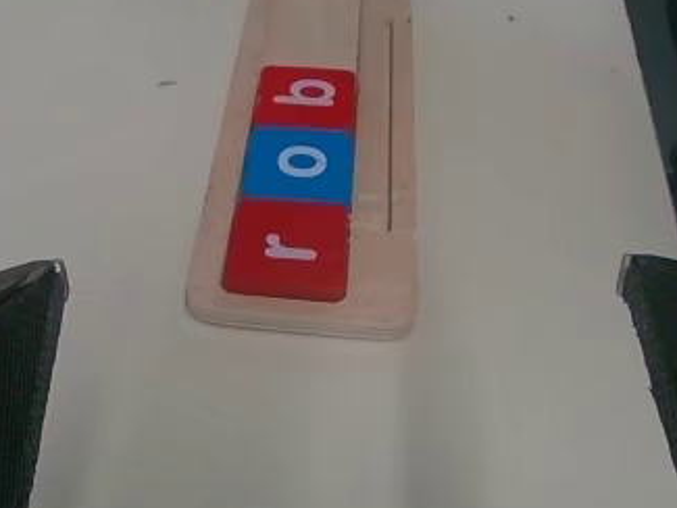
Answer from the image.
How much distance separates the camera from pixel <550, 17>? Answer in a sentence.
In camera coordinates, pixel <550, 17> has a depth of 32.3 cm.
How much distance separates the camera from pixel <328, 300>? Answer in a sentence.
In camera coordinates, pixel <328, 300> has a depth of 21.3 cm.
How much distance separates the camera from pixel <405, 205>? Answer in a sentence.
In camera coordinates, pixel <405, 205> has a depth of 24.2 cm.
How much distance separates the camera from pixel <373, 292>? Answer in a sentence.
In camera coordinates, pixel <373, 292> has a depth of 21.8 cm.
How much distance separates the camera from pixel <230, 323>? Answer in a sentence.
In camera coordinates, pixel <230, 323> has a depth of 21.2 cm.
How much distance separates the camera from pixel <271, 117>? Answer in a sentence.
In camera coordinates, pixel <271, 117> has a depth of 25.3 cm.
